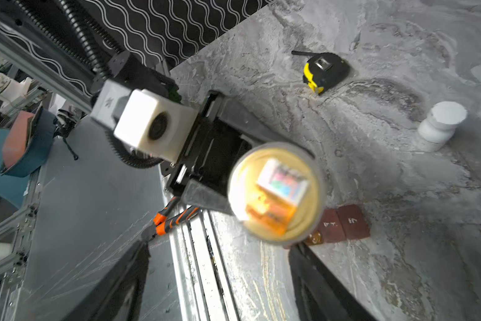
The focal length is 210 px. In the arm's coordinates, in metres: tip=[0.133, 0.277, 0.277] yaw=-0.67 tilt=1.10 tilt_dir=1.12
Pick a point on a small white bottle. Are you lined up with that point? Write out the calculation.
Small white bottle: at (447, 114)
Spot straight below the gripper: (287, 270)
Gap right in the image ≈ 0.223 m
Gap up in the image ≈ 0.142 m
Image right, in the arm's axes = (cos(yaw), sin(yaw)) = (cos(-0.67), sin(-0.67)) = (0.784, -0.621)
Image up, in the arm's axes = (-sin(yaw), cos(yaw)) = (0.621, 0.784)
Move = gap right × image right + gap up × image up = 0.223 × (0.784, -0.621) + 0.142 × (0.621, 0.784) = (0.263, -0.027) m
Target = tip + move = (0.133, 0.277) + (0.263, -0.027) = (0.396, 0.250) m
Length of the move = √(0.263² + (-0.027)²) = 0.264 m
Lined up (within 0.02 m)? 0.264 ≥ 0.02, so no
